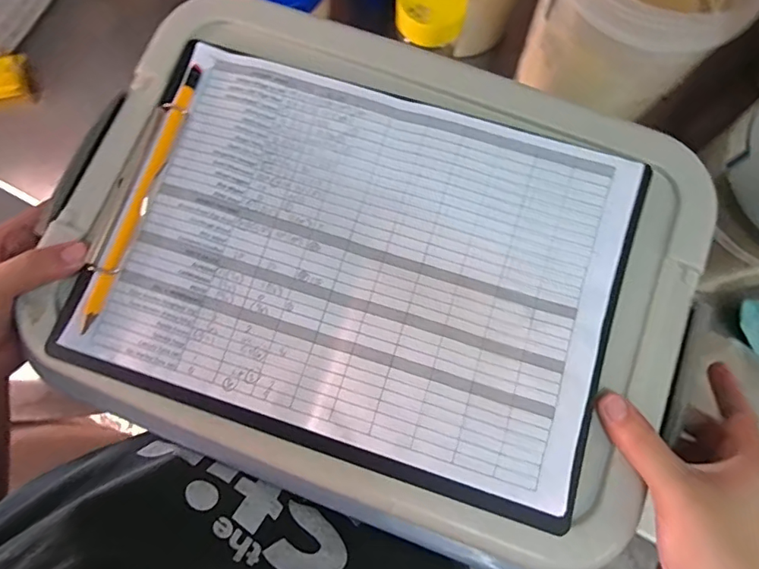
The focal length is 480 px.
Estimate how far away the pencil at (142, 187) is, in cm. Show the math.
Edge pixels: (195, 65), (83, 332)
Actual size parallel to the image plane ≈ 17.9 cm
Size in pixels = √((195 - 83)² + (332 - 65)²) = 290 px
Depth = focal length · actual size / size in pixels = 480 · 17.9 / 290 = 29.6 cm
